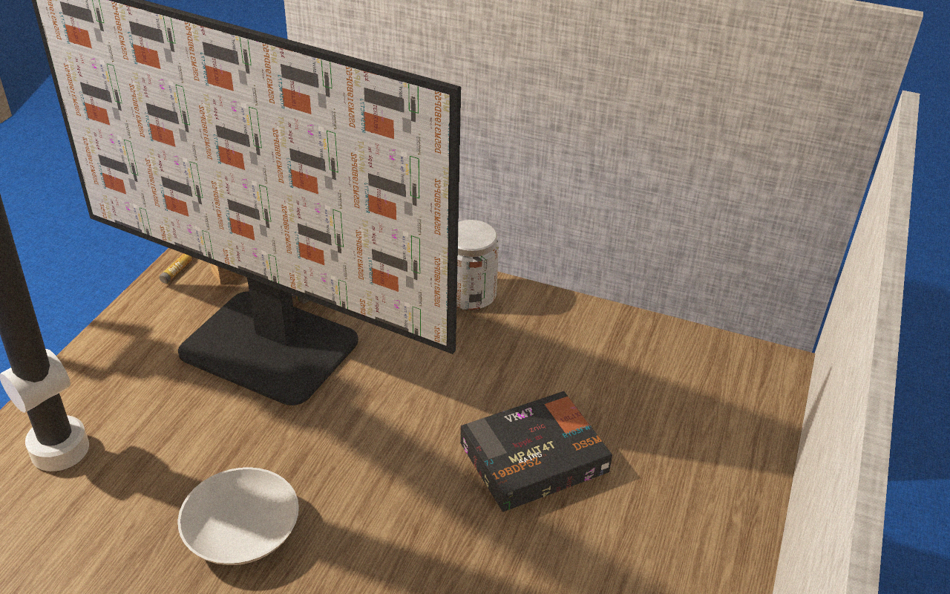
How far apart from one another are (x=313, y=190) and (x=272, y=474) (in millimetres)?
353

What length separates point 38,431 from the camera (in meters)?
1.245

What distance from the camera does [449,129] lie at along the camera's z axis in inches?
42.10

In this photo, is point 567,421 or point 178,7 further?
point 178,7

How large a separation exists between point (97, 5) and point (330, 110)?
334 mm

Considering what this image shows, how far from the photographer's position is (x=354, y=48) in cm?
181.3

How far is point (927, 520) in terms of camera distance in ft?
6.658

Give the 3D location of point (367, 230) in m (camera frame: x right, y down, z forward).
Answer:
(-0.131, -0.081, 1.217)

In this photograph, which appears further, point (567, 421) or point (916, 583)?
point (916, 583)

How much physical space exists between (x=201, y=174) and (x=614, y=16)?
710mm

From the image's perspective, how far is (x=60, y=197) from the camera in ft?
9.246

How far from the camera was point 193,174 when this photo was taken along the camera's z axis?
130.9cm

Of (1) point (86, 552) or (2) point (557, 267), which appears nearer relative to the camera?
(1) point (86, 552)

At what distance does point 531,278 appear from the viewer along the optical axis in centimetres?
198.8

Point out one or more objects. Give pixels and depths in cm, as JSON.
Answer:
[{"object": "box", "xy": [534, 450], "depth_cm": 127.5}, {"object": "monitor", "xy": [266, 179], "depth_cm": 124.9}]

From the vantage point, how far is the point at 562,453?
4.175 feet

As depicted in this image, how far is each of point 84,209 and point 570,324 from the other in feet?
5.847

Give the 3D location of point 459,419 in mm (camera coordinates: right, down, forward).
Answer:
(-21, 167, 1360)
